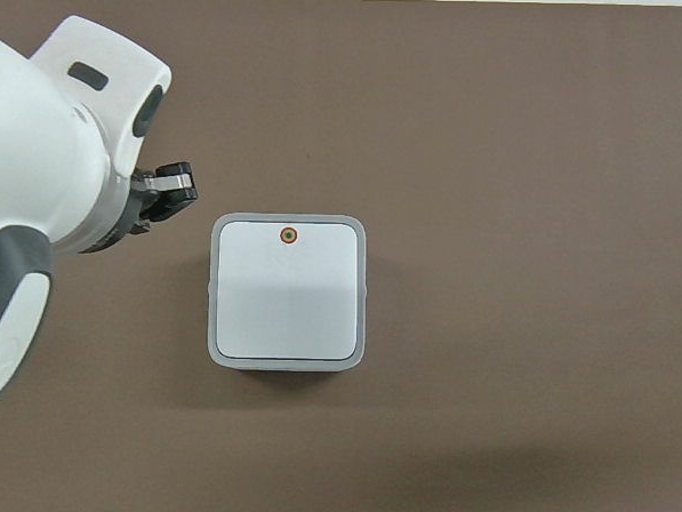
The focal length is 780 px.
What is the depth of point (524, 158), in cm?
90.4
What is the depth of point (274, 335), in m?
0.75
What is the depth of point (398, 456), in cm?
85.7
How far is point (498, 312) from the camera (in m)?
0.88
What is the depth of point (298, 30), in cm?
92.6
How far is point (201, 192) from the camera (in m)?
0.90
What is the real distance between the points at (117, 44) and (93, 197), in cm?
9.3
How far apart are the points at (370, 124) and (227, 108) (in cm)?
16.8
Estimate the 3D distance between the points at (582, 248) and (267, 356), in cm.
39.6
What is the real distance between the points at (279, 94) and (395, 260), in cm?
23.9
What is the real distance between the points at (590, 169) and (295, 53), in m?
0.37
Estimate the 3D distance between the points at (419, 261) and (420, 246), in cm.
1.7
